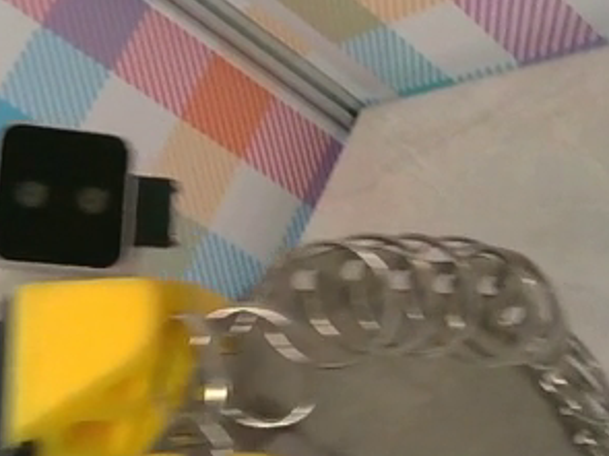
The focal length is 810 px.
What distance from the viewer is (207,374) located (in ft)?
0.462

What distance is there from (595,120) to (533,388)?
0.483 m

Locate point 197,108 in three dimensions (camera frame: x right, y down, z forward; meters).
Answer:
(-0.117, -0.130, 0.872)

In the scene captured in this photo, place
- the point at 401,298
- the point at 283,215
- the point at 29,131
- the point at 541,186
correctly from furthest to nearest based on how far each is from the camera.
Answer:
the point at 283,215
the point at 541,186
the point at 29,131
the point at 401,298

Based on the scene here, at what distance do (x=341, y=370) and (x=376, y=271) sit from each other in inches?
0.76

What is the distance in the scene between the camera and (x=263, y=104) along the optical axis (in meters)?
0.917

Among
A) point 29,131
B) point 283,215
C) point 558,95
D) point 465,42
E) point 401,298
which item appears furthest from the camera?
point 283,215

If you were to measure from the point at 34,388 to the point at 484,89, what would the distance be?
0.650 m

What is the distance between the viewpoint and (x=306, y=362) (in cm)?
14.3

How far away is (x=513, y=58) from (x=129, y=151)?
573 mm

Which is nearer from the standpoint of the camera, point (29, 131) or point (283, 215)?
point (29, 131)

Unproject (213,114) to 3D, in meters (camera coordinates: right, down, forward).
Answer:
(-0.101, -0.125, 0.882)

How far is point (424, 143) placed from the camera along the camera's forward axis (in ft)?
2.536

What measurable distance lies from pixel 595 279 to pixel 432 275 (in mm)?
413

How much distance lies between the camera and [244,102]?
35.57 inches

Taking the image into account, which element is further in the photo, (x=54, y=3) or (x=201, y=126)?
(x=201, y=126)

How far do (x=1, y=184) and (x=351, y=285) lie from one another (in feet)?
0.398

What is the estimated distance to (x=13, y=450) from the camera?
0.147 m

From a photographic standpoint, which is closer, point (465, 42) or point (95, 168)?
point (95, 168)

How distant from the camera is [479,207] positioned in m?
0.660

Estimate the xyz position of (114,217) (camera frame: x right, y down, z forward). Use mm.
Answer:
(-56, -3, 234)

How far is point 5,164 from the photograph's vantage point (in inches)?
8.74

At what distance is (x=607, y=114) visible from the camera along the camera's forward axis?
1.984 feet
